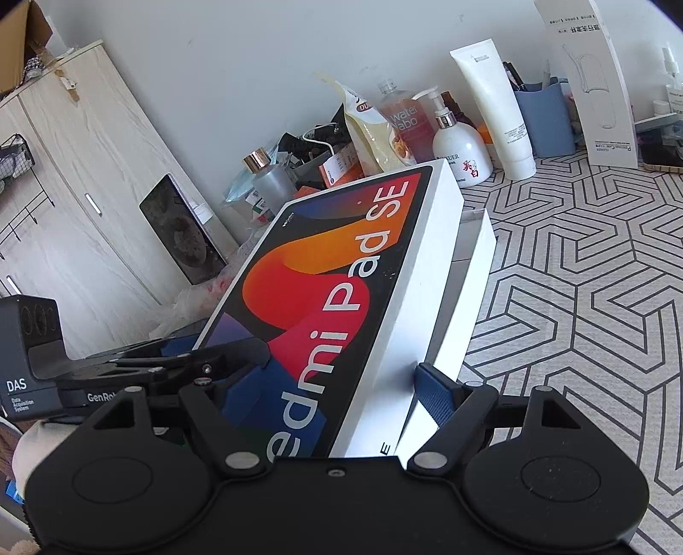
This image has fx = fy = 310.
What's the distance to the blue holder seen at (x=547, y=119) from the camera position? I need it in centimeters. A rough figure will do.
It's 30 cm away.
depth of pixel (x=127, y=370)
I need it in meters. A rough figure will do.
Depth: 0.13 m.
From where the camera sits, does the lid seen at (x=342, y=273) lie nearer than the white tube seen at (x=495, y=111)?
yes
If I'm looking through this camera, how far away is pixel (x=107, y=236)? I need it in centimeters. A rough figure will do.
83 cm or so.
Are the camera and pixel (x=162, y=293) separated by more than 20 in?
yes
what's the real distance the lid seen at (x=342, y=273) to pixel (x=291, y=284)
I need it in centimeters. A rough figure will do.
Roughly 3 cm in a straight line.
